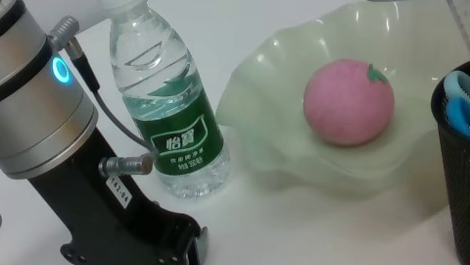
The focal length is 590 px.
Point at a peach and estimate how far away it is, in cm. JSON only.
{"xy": [349, 104], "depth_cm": 41.9}
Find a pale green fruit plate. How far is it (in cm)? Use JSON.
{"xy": [268, 125], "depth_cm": 46.9}
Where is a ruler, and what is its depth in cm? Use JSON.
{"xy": [469, 17], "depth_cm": 30.1}
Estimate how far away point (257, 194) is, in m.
0.440
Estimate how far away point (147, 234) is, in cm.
31.3
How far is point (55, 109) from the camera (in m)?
0.271
